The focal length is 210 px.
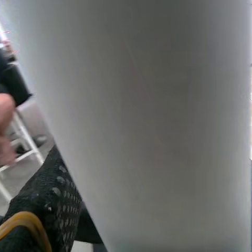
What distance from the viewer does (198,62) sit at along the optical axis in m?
0.044

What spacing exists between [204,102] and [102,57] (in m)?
0.024

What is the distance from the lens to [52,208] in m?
0.062

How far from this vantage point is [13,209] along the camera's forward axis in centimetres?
6.1

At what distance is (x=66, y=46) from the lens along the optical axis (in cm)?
4.4

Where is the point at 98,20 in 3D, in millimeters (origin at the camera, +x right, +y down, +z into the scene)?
(-5, -20, 41)

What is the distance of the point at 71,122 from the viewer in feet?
0.177

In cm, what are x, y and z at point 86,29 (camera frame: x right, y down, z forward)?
(-0.8, -1.9, 4.2)

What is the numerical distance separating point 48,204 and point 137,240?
28mm

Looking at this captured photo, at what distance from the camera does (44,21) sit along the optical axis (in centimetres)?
4.3

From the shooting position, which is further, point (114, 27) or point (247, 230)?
point (247, 230)

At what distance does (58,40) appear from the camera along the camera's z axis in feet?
0.144

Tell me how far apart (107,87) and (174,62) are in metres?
0.015

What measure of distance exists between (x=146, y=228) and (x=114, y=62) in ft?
0.146

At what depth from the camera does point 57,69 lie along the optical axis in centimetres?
4.7
